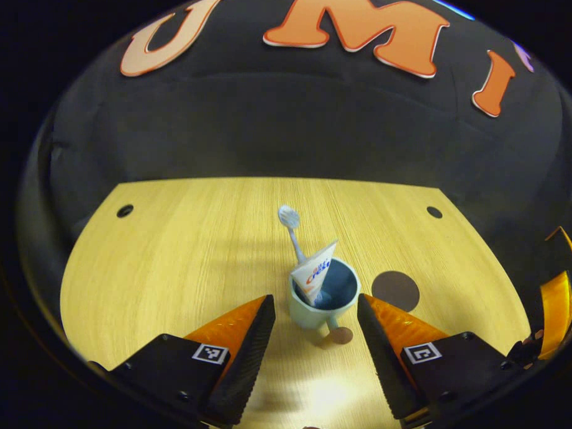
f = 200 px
**Question:** What's the camera's distance to point (453, 213)? Reply in plain English.
**Answer:** I'd say 46cm.

**Question:** Tell me how far into the scene point (285, 239) sits, measured from the camera. Reply in plain English.
**Answer:** Looks like 37cm.

**Question:** So how far away from us is point (249, 193) in this picture? Reply in plain English.
**Answer:** Looks like 47cm.

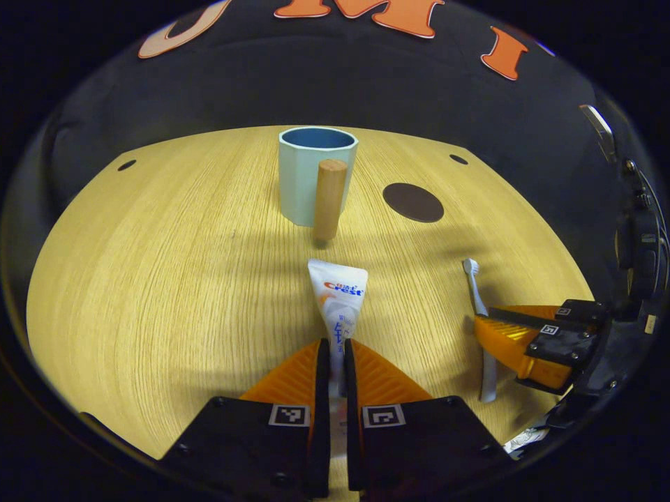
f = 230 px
**Question:** What's the camera's distance to point (364, 283)? Reply in plain English.
**Answer:** I'd say 17cm.

**Question:** Tell me how far into the scene point (486, 374) sits, measured from the camera. Reply in plain English.
**Answer:** Looks like 14cm.

**Question:** So how far away from us is point (398, 194) in this picture? Reply in plain English.
**Answer:** Looks like 29cm.

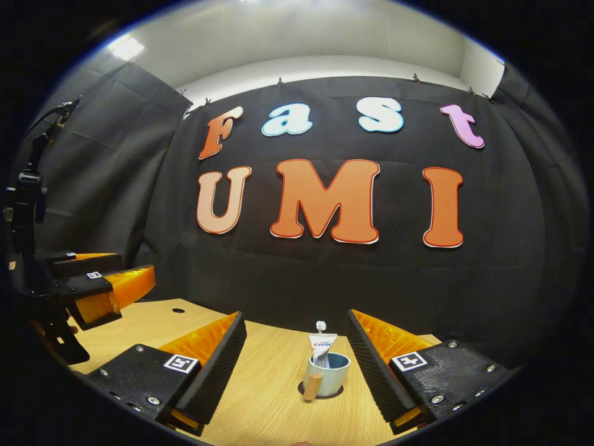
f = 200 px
**Question:** What's the camera's distance to point (448, 257)? Reply in plain English.
**Answer:** I'd say 50cm.

**Question:** Tell me how far into the scene point (284, 220) sits, measured from the camera. Reply in plain English.
**Answer:** Looks like 68cm.

**Question:** So how far away from us is point (250, 332) in this picture? Reply in plain English.
**Answer:** Looks like 55cm.

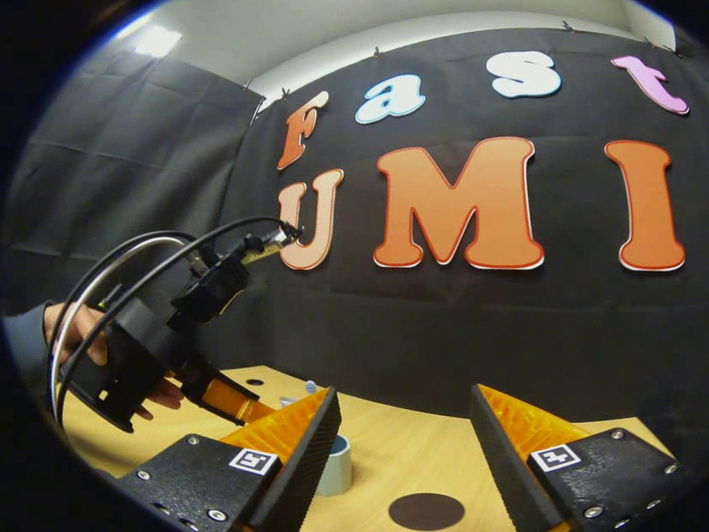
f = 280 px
**Question:** What's the camera's distance to point (546, 182)? Reply in plain English.
**Answer:** I'd say 41cm.

**Question:** Tell me how far into the scene point (320, 358) sits, measured from the camera. Reply in plain English.
**Answer:** Looks like 72cm.

**Question:** So how far away from us is point (460, 146) in this picture? Reply in plain English.
**Answer:** Looks like 52cm.

